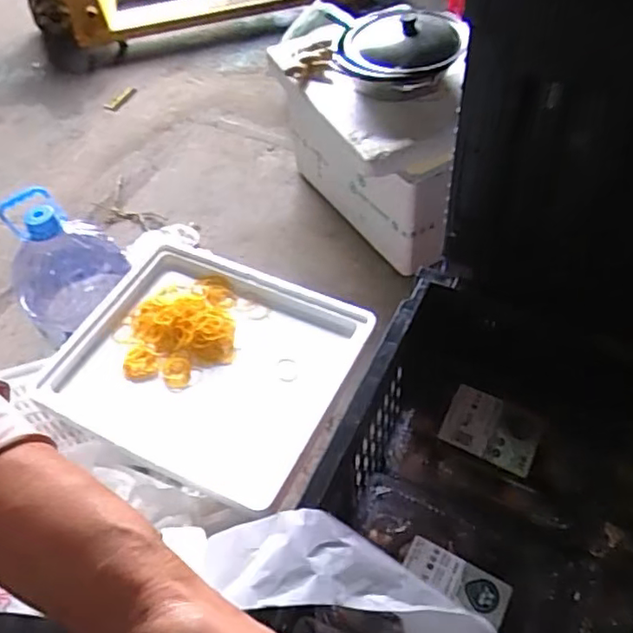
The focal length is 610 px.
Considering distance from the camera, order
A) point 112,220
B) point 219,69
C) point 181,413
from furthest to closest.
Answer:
point 219,69
point 112,220
point 181,413

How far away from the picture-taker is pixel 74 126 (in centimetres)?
233.6

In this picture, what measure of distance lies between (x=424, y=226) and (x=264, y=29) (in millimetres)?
1541

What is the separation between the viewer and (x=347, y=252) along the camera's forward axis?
5.457 ft

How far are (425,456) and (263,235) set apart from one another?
1.29 m

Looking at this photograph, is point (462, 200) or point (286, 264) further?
point (286, 264)

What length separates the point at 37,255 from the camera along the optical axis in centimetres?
122.2

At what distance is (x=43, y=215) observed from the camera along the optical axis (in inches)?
47.56

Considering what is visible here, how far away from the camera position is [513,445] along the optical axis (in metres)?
0.53

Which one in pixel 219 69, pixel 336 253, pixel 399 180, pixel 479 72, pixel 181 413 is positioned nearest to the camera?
pixel 479 72

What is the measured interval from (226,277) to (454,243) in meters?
0.72

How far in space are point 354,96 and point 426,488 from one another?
3.778 feet

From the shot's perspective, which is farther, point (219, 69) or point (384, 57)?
point (219, 69)

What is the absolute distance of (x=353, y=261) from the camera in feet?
5.39

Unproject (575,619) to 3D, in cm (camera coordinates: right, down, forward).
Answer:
(19.2, 22.4, 45.5)

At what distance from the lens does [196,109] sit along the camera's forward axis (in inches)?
89.02

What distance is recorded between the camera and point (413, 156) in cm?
130.9

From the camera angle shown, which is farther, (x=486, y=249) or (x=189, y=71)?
(x=189, y=71)

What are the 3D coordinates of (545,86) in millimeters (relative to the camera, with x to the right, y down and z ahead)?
(150, -150, 401)

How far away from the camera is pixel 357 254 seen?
5.400 feet

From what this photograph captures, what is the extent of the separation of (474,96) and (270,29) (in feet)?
7.71

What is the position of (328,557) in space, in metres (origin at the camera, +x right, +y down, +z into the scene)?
(0.008, 0.159, 0.404)

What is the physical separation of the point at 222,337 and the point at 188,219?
79.5cm
